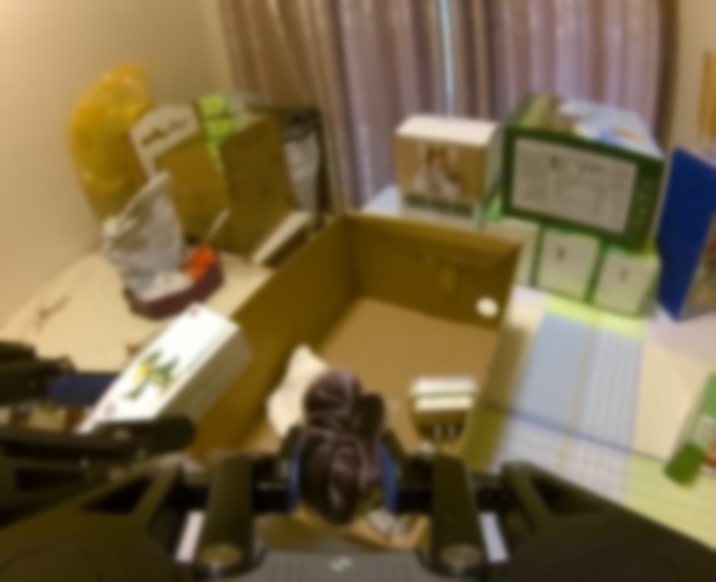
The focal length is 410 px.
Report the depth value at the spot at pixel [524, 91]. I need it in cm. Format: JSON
{"value_cm": 126}

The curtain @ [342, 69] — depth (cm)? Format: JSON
{"value_cm": 149}

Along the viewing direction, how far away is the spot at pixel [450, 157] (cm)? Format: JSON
{"value_cm": 53}

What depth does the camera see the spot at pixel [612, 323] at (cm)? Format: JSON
{"value_cm": 47}

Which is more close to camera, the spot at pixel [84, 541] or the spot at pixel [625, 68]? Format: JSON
{"value": "spot at pixel [84, 541]"}

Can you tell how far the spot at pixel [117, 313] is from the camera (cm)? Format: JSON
{"value_cm": 107}

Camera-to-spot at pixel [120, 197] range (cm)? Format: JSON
{"value_cm": 134}

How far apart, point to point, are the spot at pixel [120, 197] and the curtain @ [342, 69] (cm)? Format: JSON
{"value_cm": 99}

